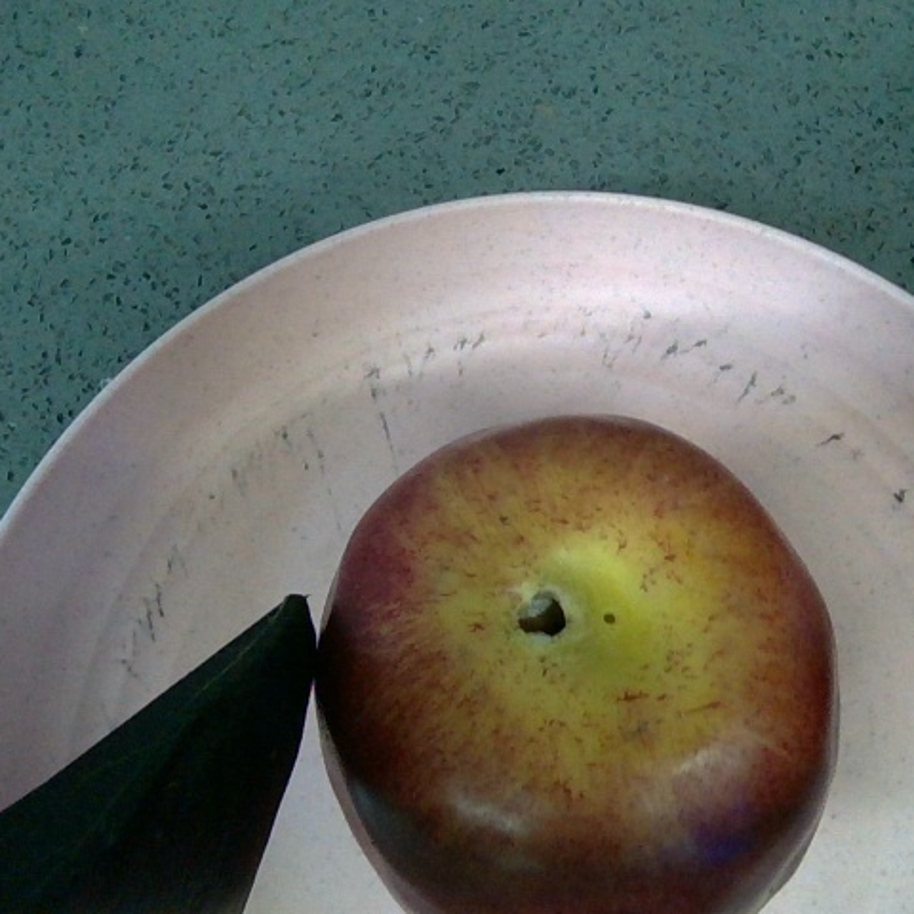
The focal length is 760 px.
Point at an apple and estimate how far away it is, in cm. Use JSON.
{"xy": [576, 675], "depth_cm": 8.5}
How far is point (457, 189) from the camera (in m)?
0.202
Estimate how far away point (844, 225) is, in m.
0.194
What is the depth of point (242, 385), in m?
0.166
